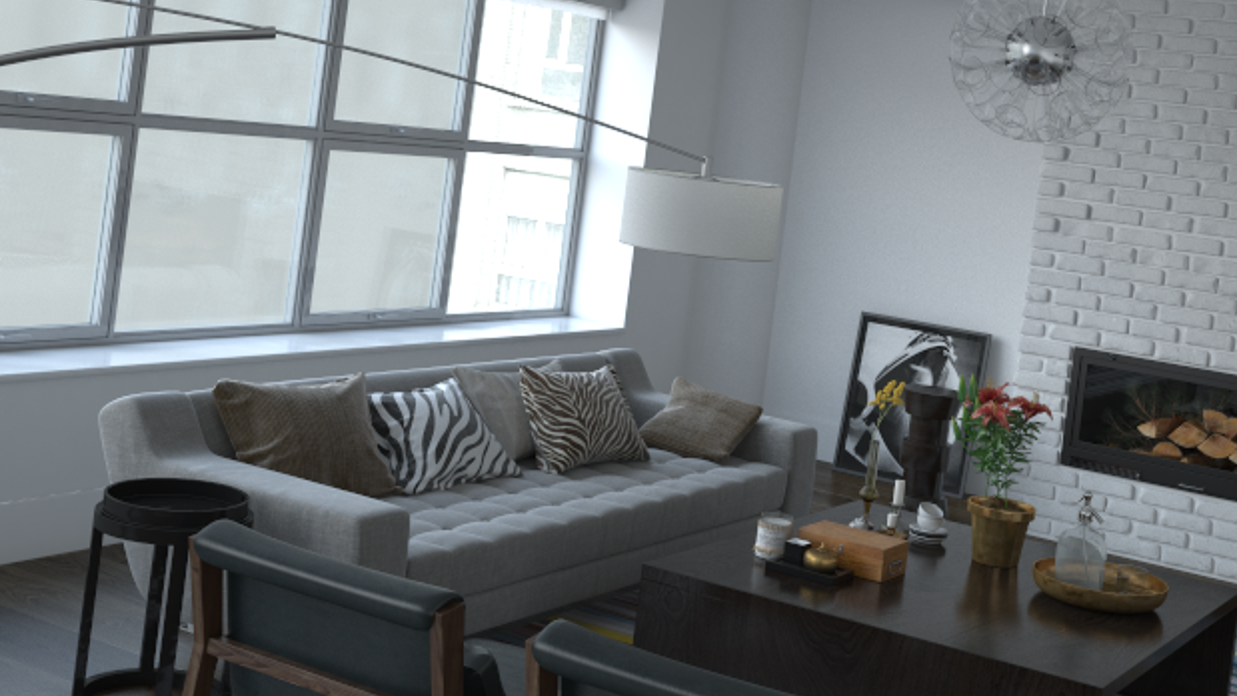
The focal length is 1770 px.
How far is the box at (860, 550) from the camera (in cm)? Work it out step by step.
Edge pixels: (797, 536), (906, 561)
Physical size ≈ 31.8 cm
Size in pixels = √((906 - 797)² + (561 - 536)²) = 112 px
Depth = focal length · physical size / size in pixels = 1770 · 31.8 / 112 = 502.6 cm
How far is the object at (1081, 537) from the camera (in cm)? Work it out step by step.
Edge pixels: (1087, 493), (1087, 589)
Physical size ≈ 27.8 cm
Size in pixels = 589 - 493 = 96 px
Depth = focal length · physical size / size in pixels = 1770 · 27.8 / 96 = 512.6 cm
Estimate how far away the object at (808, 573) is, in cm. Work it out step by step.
Edge pixels: (764, 563), (852, 583)
Physical size ≈ 25.2 cm
Size in pixels = √((852 - 764)² + (583 - 563)²) = 90 px
Depth = focal length · physical size / size in pixels = 1770 · 25.2 / 90 = 495.6 cm
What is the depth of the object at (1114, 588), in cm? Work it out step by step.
Edge pixels: (1034, 582), (1168, 592)
Physical size ≈ 38.1 cm
Size in pixels = √((1168 - 1034)² + (592 - 582)²) = 134 px
Depth = focal length · physical size / size in pixels = 1770 · 38.1 / 134 = 503.3 cm
